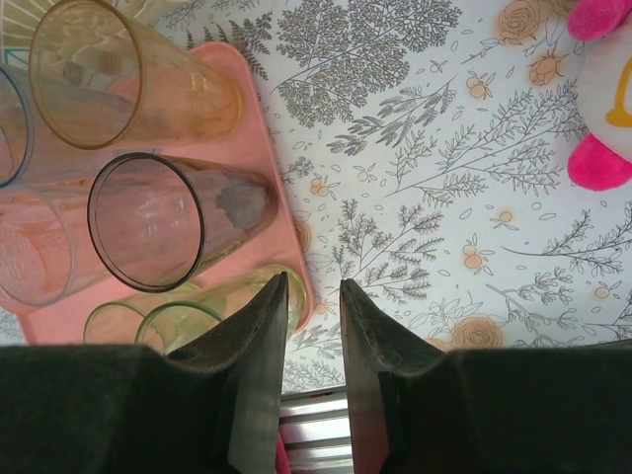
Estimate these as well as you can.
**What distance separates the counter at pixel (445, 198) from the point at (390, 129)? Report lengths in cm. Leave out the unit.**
7.1

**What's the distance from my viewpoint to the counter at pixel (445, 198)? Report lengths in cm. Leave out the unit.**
31.0

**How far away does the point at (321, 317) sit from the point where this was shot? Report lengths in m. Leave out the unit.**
0.361

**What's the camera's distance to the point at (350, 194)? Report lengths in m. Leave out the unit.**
0.332

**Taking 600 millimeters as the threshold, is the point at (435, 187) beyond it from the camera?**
Nope.

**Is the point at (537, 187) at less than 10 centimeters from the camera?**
Nope.

